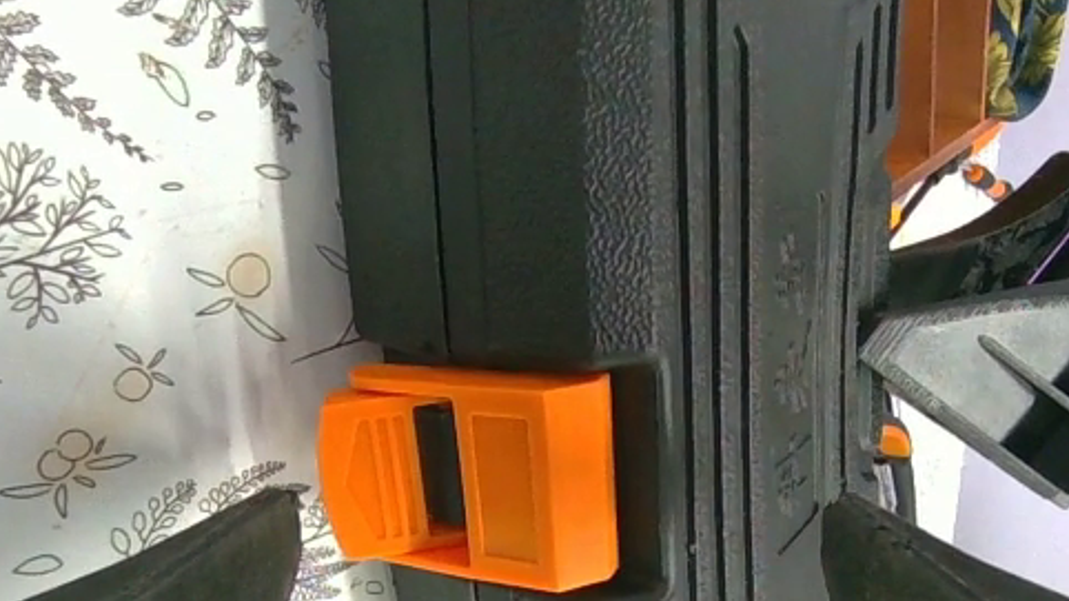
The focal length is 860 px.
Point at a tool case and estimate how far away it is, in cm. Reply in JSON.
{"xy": [613, 67], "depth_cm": 12.5}
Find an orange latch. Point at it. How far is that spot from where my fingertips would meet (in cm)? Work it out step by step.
Where the fingertips would meet: pixel (557, 507), depth ≈ 14.9 cm
Orange latch: pixel (535, 433), depth ≈ 13.6 cm
Forward = object depth - fingertip depth = 13.6 - 14.9 = -1.3 cm
Right of the fingertips ≈ -0.3 cm
Down from the fingertips ≈ -1.3 cm
Distance = sqrt(forward^2 + right^2 + down^2) = sqrt((-1.3)^2 + (-0.3)^2 + (-1.3)^2) = 1.9 cm
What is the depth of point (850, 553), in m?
0.14
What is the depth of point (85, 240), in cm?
12.8
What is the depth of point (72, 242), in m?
0.13
